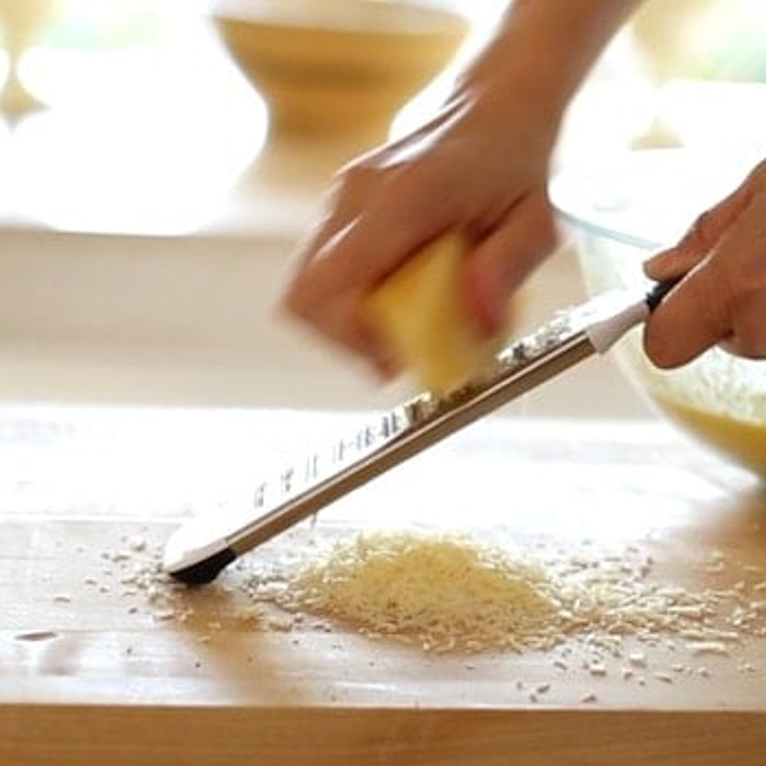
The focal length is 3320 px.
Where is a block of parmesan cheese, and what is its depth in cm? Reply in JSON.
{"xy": [431, 317], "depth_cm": 118.4}
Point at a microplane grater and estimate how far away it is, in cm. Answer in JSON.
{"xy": [398, 435], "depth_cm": 120.1}
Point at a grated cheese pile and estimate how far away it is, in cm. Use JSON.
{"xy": [516, 598], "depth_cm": 120.9}
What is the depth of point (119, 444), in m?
1.38
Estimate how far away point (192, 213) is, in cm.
167.3
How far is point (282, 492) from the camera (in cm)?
122.0
